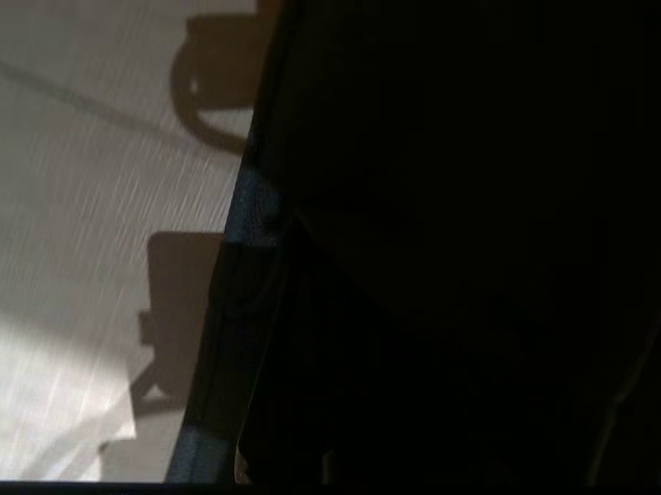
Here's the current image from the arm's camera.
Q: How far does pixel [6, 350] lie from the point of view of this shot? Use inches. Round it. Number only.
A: 5
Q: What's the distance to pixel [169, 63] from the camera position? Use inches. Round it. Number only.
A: 4
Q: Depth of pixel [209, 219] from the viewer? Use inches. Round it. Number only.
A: 5
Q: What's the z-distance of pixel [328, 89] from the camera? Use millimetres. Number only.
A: 101
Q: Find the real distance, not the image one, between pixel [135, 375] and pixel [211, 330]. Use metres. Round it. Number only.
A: 0.03
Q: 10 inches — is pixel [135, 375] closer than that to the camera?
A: yes
